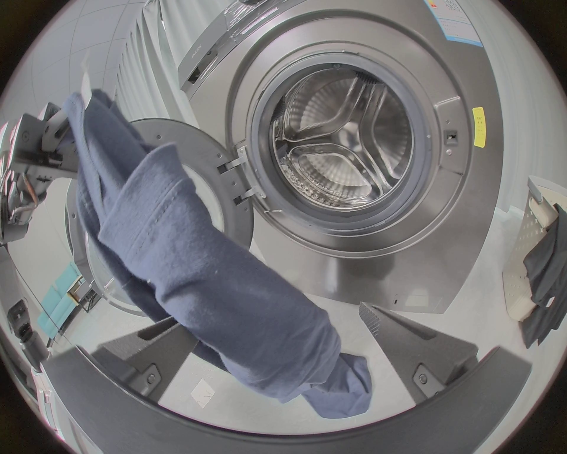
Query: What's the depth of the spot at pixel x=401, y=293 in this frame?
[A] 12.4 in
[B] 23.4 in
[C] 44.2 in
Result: A
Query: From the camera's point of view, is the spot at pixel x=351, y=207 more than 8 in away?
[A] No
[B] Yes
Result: B
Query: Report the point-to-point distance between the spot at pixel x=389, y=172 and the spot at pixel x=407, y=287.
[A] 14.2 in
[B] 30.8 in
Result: A
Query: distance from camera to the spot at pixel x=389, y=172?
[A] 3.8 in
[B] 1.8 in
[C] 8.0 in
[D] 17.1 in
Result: D
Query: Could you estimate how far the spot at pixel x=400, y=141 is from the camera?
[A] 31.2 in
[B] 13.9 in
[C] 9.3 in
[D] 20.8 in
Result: B
